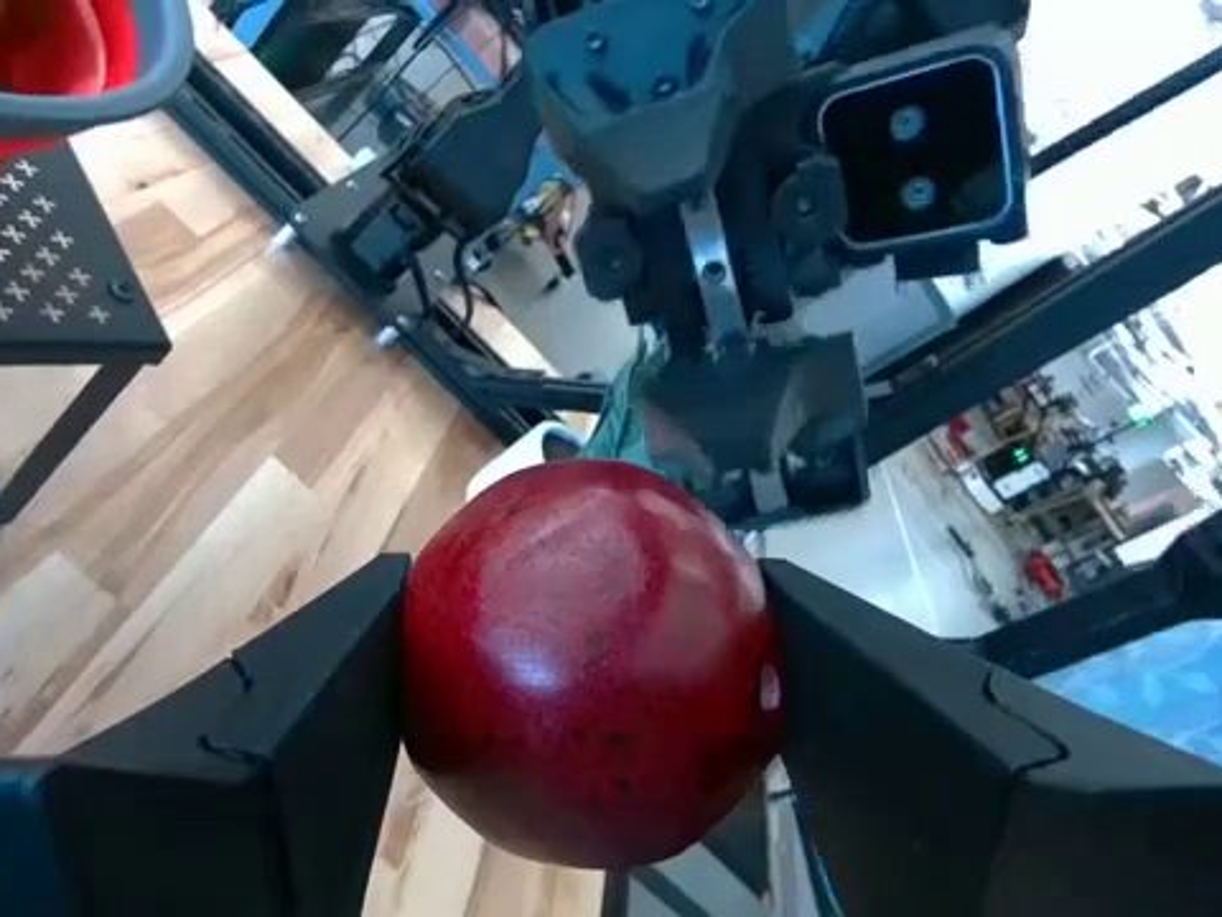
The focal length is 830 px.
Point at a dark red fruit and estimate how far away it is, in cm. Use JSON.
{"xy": [594, 666], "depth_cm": 8.3}
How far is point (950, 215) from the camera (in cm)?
22.2
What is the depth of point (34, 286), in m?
0.261
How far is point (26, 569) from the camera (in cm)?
35.1
